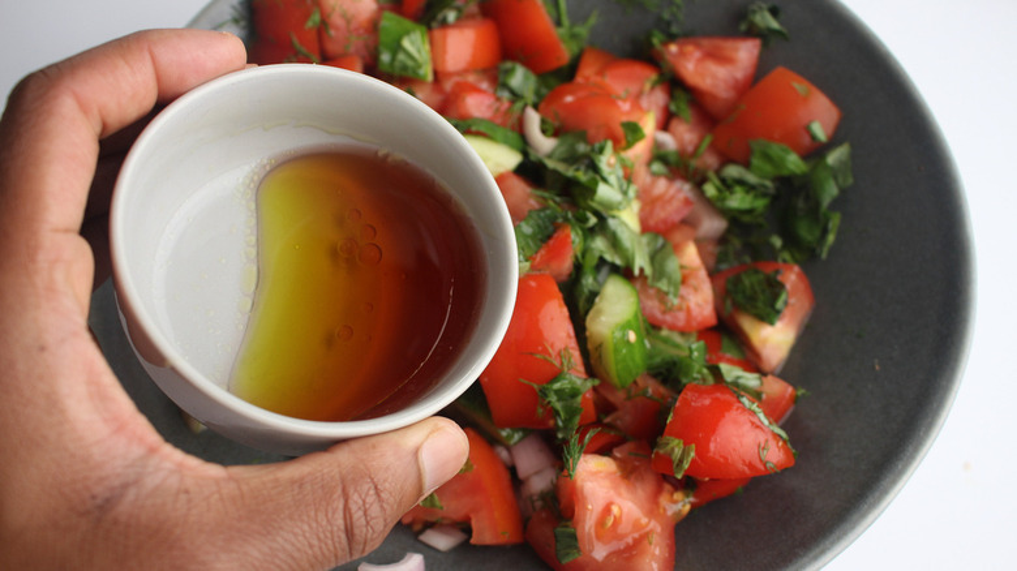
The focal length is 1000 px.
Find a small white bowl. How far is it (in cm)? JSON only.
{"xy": [219, 232], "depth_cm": 23.3}
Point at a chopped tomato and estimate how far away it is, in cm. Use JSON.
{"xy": [533, 357], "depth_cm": 25.7}
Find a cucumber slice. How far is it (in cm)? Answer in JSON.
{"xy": [617, 333], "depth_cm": 26.2}
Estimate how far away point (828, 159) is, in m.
0.310
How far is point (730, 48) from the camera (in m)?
0.317
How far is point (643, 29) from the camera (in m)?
0.328
